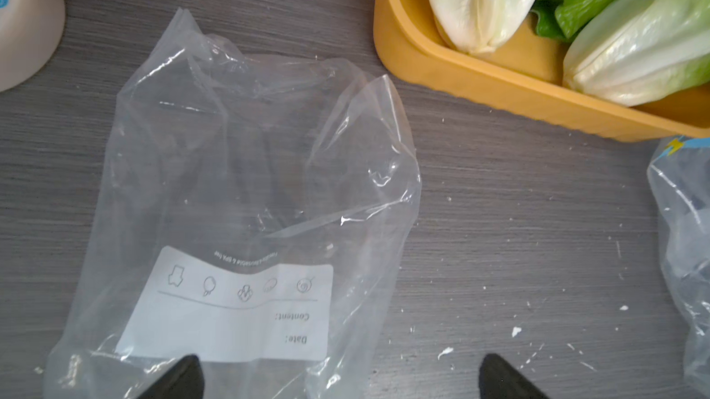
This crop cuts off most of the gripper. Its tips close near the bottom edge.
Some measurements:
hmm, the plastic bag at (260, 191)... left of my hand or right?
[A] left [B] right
[A]
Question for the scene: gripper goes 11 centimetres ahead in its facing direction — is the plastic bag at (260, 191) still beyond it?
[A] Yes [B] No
[A]
